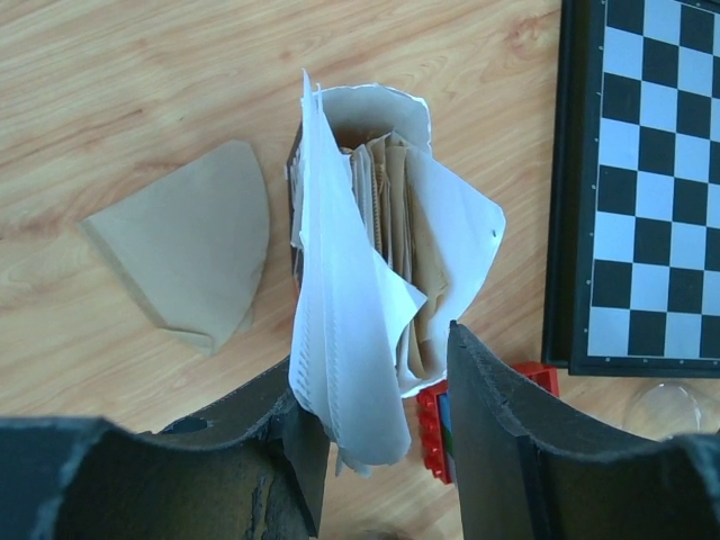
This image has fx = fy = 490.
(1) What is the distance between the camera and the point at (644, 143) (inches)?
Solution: Maybe 14 inches.
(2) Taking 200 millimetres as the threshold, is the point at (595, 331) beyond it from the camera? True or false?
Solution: True.
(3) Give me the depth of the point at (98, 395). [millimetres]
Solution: That's 314 millimetres.
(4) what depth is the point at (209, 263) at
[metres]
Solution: 0.33 metres or so.
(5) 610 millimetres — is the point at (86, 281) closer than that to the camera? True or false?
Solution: True.
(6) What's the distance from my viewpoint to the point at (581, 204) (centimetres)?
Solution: It's about 35 centimetres away.
